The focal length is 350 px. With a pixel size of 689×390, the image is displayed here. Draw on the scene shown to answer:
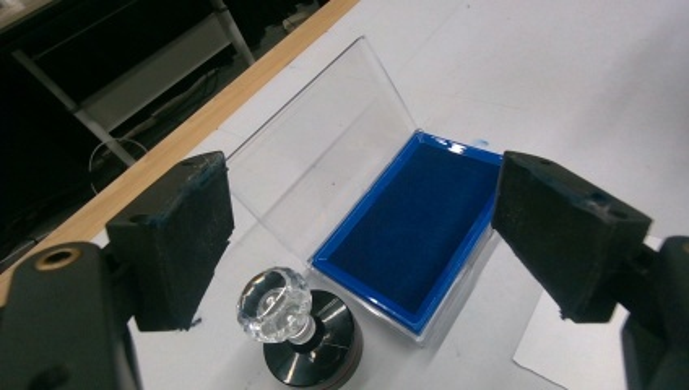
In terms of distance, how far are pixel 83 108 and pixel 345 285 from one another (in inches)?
62.59

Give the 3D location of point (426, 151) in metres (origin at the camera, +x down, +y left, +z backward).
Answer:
(-0.032, -0.060, -0.261)

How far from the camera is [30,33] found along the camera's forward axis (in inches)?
34.24

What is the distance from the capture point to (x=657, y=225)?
0.645 feet

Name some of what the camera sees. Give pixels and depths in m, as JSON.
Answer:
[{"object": "stamp", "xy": [296, 325], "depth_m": 0.158}]

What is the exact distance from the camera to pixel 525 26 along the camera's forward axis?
34.8 cm

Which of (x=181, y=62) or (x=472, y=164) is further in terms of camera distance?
(x=181, y=62)

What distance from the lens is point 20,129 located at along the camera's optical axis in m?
1.255

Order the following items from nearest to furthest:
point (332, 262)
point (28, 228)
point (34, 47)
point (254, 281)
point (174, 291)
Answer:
point (174, 291) < point (254, 281) < point (332, 262) < point (34, 47) < point (28, 228)

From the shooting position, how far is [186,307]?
7.7cm

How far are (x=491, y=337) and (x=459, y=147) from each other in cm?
12.9

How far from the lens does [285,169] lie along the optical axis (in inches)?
8.78

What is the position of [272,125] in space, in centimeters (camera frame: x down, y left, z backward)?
(-4.1, 4.3, -20.8)

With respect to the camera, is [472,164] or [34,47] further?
[34,47]

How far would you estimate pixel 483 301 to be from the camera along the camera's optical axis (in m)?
0.198

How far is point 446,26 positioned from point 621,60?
0.174m

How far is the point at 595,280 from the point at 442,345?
0.438 ft

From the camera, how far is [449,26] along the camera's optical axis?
38.9cm
